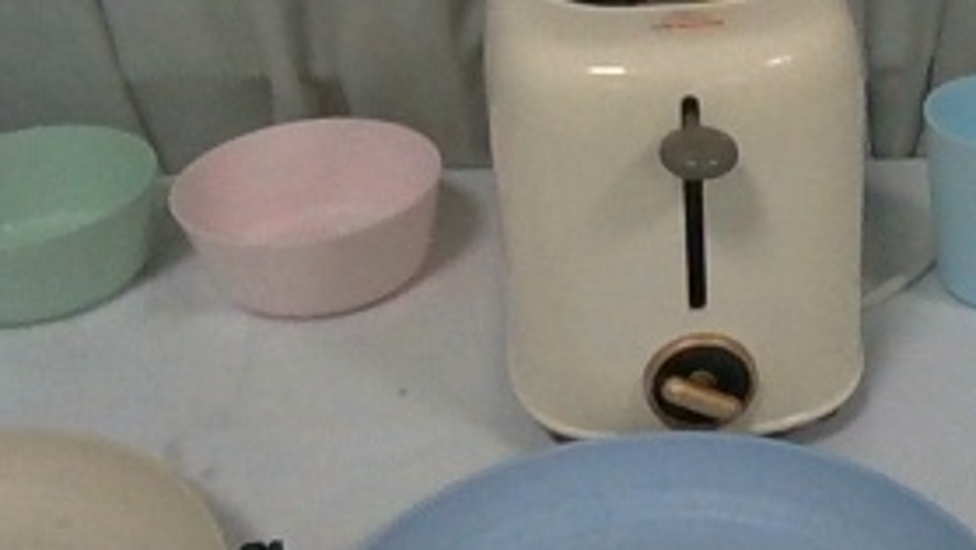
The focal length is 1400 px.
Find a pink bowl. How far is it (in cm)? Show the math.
Location: (344, 183)
Endpoints: (176, 218), (432, 218)
Span in the image = 432 − 176 = 256 px
Physical span ≈ 11.0 cm
Distance from the camera = focal length × physical span ÷ span in the image = 1400 × 11.0 ÷ 256 = 60.2 cm
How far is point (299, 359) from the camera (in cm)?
57.9
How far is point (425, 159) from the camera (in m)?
0.652
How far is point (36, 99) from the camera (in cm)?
67.9
